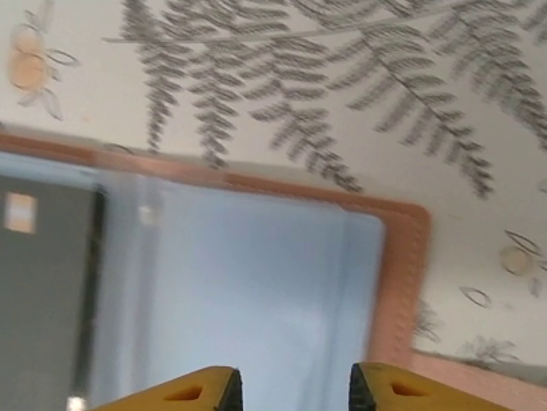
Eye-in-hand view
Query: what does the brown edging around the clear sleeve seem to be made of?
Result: it looks like leather or imitation leather with stitching along the edge.
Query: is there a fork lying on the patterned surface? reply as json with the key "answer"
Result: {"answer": "no"}
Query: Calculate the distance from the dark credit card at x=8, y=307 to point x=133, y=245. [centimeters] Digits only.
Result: 4.3
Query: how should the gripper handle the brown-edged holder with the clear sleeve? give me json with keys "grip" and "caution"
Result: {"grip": "pinch it gently by the brown stitched edge", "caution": "avoid scratching or creasing the clear sleeve"}
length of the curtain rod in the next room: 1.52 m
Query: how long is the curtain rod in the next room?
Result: the curtain rod is 1.52 m long.
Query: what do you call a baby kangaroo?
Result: a joey
